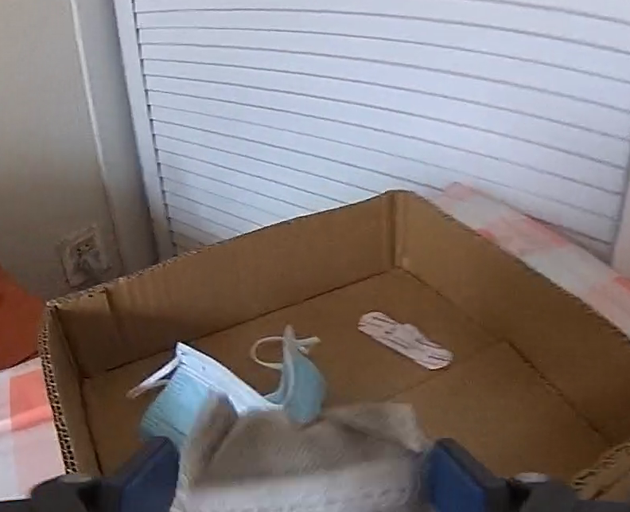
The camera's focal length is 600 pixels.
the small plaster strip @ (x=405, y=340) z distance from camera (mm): 351
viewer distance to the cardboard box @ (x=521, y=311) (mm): 321
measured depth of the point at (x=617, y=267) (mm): 446
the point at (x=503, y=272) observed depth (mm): 327
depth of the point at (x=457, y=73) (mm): 521
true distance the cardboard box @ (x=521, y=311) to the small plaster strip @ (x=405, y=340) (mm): 72
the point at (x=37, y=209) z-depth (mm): 864
